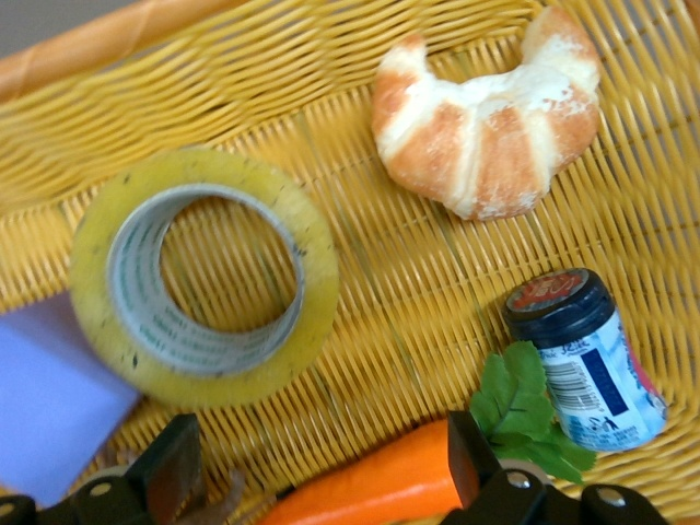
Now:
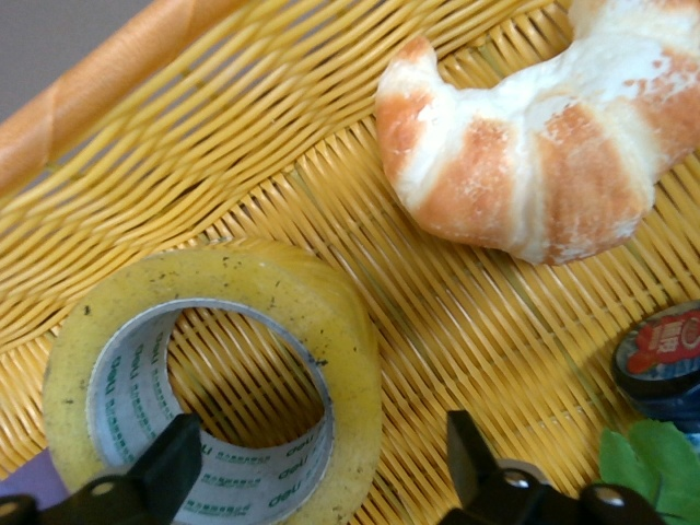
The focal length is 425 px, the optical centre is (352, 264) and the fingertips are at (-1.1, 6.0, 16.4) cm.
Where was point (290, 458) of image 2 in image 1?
[252, 339]
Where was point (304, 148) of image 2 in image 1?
[311, 97]
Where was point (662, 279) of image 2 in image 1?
[549, 253]
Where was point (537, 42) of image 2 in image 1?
[498, 60]
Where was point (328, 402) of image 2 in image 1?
[300, 285]
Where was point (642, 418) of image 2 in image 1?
[514, 341]
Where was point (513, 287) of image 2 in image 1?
[446, 239]
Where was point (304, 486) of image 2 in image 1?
[268, 347]
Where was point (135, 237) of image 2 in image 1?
[160, 137]
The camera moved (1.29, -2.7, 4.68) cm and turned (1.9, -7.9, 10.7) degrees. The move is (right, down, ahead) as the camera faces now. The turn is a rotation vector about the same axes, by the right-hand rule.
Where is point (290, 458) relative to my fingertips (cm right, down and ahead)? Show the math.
Match in image 1: (252, 339)
Lens distortion: small
With the camera's turn undone = (252, 339) rotated by (-1.9, 7.9, -10.7) degrees = (328, 364)
Disparity in y = 364 - 458 = -94 px
Pixels from centre = 364 - 264 = 100 px
Depth = (focal length * move down - pixels from centre * move ahead) / disparity = (425 * (-2.7) - 100 * 4.68) / (-94) = (-1147.5 - 468) / (-94) = -1615.5 / (-94) = 17.2 cm
Right of the camera = (x - centre x) * depth / focal length = (290 - 352) * 17.2 / 425 = -2.5 cm
Down from the camera = (y - centre y) * depth / focal length = (458 - 264) * 17.2 / 425 = 7.9 cm
Offset = (right, down, depth) - fingertips = (-2.5, 7.9, 17.2) - (-1.1, 6.0, 16.4) = (-1.4, 1.9, 0.8) cm
If I closed now, would that point be between the fingertips? no
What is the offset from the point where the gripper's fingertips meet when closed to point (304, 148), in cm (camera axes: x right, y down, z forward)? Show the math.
Match in image 1: (311, 97)
Lens distortion: small
With the camera's turn undone = (311, 97) rotated by (-1.9, 7.9, -10.7) degrees = (341, 119)
Disparity in x = 341 - 304 = 37 px
Pixels from centre = 341 - 352 = -11 px
Depth = (focal length * move right - pixels from centre * move ahead) / disparity = (425 * 1.29 - (-11) * 4.68) / 37 = (548.25 - (-51.48)) / 37 = 599.73 / 37 = 16.2 cm
Right of the camera = (x - centre x) * depth / focal length = (304 - 352) * 16.2 / 425 = -1.8 cm
Down from the camera = (y - centre y) * depth / focal length = (148 - 264) * 16.2 / 425 = -4.4 cm
Offset = (right, down, depth) - fingertips = (-1.8, -4.4, 16.2) - (-1.1, 6.0, 16.4) = (-0.7, -10.4, -0.2) cm
If I closed now, would that point be between the fingertips? no
